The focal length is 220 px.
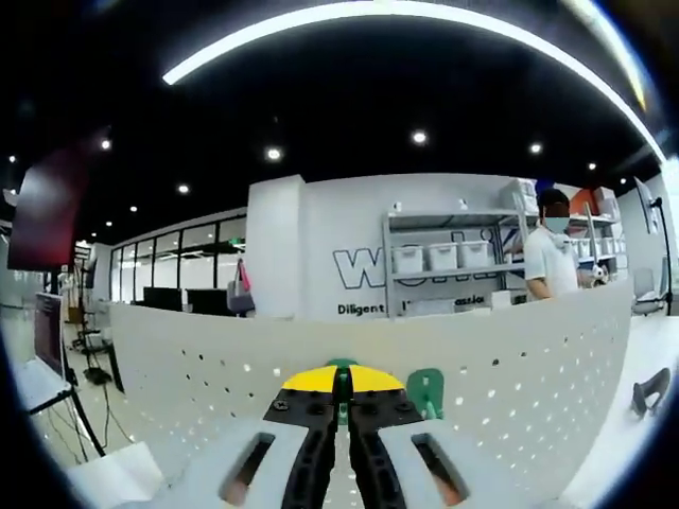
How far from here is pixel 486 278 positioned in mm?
2258

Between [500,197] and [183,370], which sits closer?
[183,370]

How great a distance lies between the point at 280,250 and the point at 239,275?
56.9 centimetres

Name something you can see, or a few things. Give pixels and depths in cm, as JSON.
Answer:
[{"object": "pegboard", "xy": [509, 371], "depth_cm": 11.3}]

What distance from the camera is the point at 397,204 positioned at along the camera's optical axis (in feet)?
6.650

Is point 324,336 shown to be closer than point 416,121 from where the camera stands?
Yes

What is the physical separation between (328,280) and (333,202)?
3.214 feet

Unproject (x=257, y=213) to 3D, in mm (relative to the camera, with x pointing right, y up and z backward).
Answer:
(-1061, 602, -2597)

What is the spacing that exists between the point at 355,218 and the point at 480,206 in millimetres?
1650

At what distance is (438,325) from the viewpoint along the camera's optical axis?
0.417ft

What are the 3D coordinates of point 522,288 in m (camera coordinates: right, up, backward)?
(2.206, -0.329, -2.099)

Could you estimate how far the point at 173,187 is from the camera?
9.388 ft

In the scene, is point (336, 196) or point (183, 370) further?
point (336, 196)

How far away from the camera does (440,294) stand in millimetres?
2330

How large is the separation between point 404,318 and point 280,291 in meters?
2.408

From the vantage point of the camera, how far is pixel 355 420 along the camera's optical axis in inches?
2.46

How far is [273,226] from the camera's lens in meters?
2.536

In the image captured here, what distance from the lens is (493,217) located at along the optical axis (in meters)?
2.024
